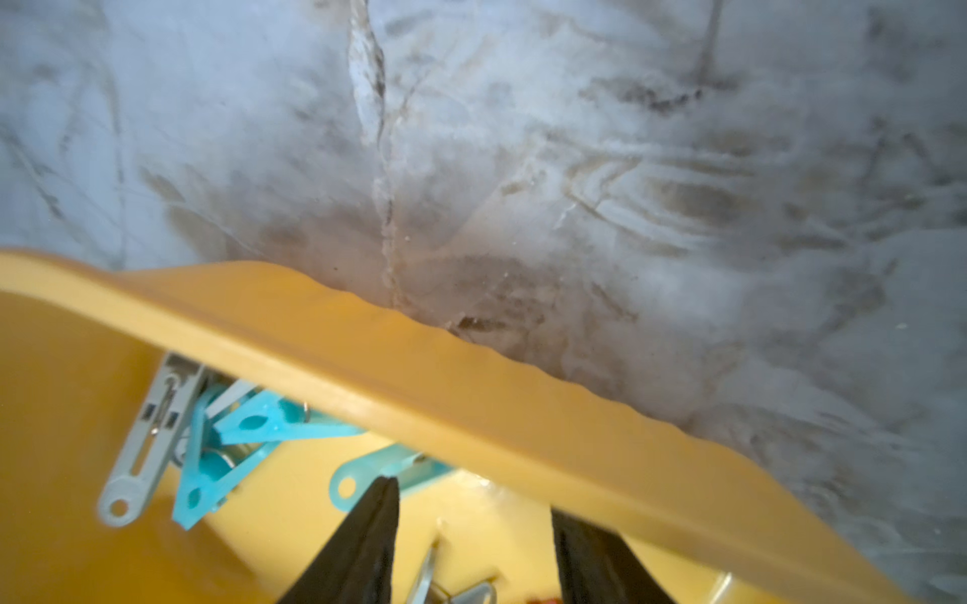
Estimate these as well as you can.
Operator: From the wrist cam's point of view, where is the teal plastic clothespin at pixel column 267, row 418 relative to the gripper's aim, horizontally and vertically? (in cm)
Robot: 7.3cm to the left, then 0.2cm up.
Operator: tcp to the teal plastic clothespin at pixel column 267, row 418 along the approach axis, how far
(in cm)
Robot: About 2.4cm.
